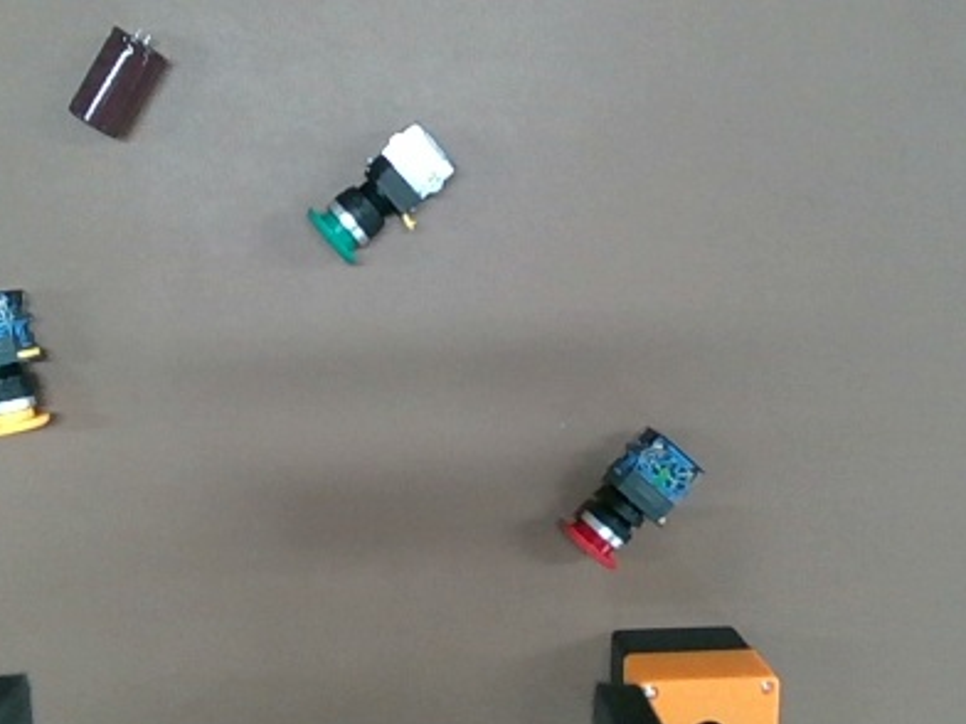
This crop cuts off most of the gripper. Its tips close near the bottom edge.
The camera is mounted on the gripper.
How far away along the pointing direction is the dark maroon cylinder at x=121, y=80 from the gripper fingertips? 35.4 cm
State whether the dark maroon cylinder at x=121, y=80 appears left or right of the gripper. left
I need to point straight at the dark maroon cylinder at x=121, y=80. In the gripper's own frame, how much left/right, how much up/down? 12.2 cm left, then 16.4 cm up
